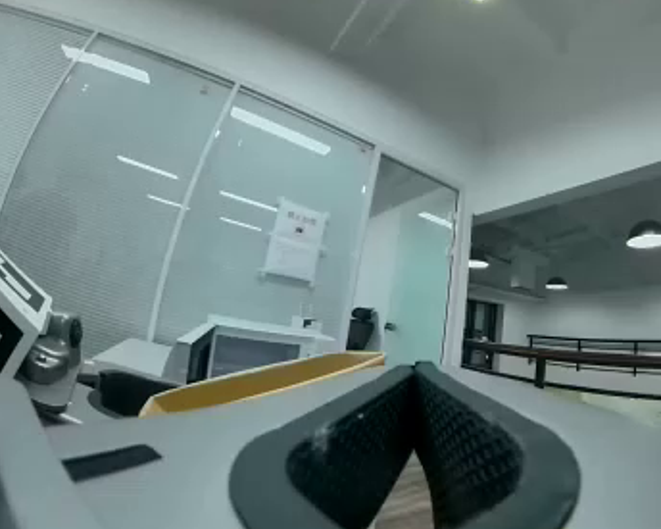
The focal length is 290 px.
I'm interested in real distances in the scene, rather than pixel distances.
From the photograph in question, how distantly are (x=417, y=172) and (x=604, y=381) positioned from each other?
6.184 meters

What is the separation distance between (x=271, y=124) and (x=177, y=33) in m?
0.939

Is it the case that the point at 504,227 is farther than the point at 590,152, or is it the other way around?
the point at 504,227

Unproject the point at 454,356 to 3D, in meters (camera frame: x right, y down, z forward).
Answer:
(0.950, 0.768, 2.165)

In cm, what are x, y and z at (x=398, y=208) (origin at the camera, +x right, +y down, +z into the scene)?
(55.2, -45.8, 233.1)

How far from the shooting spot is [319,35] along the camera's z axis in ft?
6.411

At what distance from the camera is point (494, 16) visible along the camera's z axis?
5.282 ft

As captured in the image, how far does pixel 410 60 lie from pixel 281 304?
238.5 cm

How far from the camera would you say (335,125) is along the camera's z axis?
1.950 metres

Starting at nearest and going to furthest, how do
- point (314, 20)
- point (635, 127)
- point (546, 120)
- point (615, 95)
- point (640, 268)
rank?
1. point (635, 127)
2. point (615, 95)
3. point (546, 120)
4. point (314, 20)
5. point (640, 268)

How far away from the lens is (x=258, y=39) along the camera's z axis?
179.4 cm

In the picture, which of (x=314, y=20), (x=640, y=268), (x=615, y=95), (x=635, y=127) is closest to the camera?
(x=635, y=127)

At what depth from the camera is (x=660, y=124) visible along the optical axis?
88.0 centimetres

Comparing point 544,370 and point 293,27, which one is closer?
point 544,370

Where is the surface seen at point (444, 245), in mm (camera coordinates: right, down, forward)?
(961, -150, 2340)

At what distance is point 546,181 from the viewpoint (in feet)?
5.555

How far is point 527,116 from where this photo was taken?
1921 mm

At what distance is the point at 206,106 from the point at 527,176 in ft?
7.819

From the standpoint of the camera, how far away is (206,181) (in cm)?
168.2

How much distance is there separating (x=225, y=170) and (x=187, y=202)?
292 millimetres

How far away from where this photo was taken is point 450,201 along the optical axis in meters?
2.406

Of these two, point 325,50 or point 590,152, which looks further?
point 325,50

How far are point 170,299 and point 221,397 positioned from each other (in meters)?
1.574
